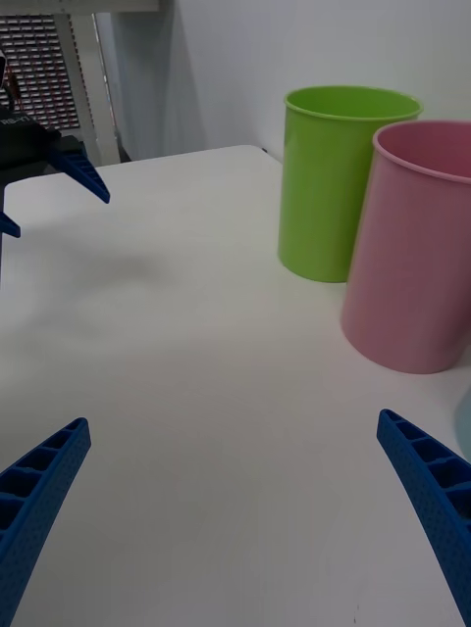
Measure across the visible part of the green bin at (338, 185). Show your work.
Physical span: about 26.4 cm
Opposite edges: (345, 281), (354, 86)
Span in pixels = sqrt((354 - 345)^2 + (281 - 86)^2) = 195 px
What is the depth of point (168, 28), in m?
1.385
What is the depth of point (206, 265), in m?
0.586
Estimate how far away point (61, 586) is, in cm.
28.1
